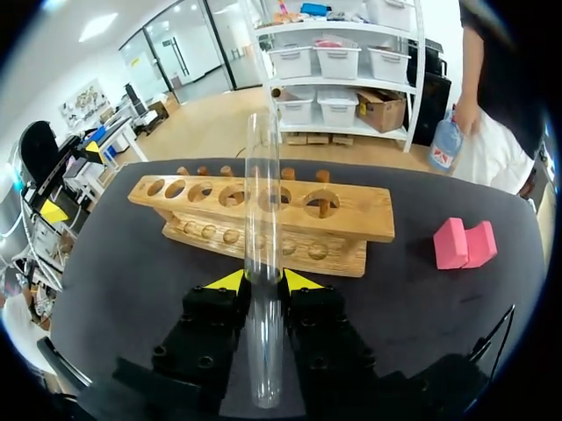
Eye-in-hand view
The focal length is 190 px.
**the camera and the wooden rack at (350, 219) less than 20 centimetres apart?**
Yes

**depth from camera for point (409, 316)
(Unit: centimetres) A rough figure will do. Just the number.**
11

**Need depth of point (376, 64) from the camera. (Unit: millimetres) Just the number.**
796

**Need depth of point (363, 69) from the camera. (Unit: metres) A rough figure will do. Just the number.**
1.00

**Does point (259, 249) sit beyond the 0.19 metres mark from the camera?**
No

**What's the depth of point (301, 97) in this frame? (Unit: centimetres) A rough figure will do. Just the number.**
127

